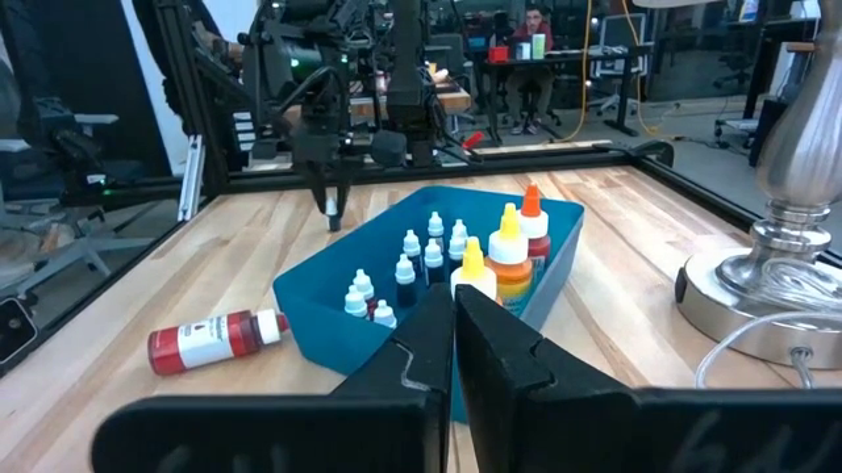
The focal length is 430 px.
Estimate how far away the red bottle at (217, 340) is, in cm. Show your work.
Physical size ≈ 3.3 cm
Opposite edges: (213, 318), (222, 359)
Apparent size = √((222 - 213)² + (359 - 318)²) = 42 px
Distance from the camera = focal length × physical size / apparent size = 430 × 3.3 / 42 = 33.8 cm
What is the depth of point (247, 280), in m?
0.46
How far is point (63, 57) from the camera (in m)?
2.75
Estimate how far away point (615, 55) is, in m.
3.48
